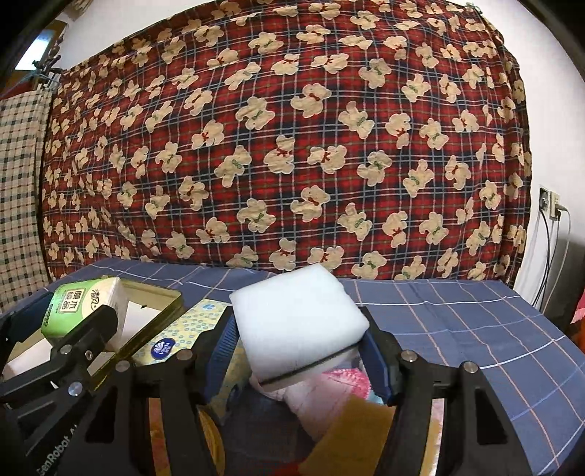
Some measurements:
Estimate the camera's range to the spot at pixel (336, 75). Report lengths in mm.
329 mm

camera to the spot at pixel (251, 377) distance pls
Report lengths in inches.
7.5 in

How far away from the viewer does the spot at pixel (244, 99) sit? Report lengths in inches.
14.0 in

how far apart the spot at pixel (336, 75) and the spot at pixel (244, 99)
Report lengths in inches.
7.3 in

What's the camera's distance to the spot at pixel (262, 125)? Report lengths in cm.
37.2 cm

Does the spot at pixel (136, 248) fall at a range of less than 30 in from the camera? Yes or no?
yes

